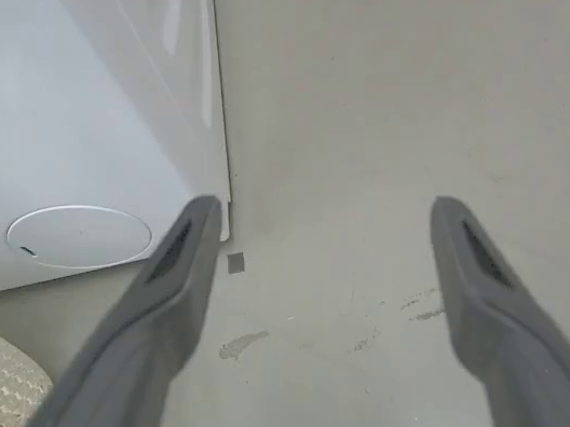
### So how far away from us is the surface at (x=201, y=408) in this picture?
~46.6 centimetres

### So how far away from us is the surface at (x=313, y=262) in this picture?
~51.0 centimetres

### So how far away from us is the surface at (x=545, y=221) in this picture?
~48.0 centimetres

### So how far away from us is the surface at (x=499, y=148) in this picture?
~52.6 centimetres

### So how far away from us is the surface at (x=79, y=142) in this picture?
~35.3 centimetres

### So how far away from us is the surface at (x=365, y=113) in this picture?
~58.2 centimetres

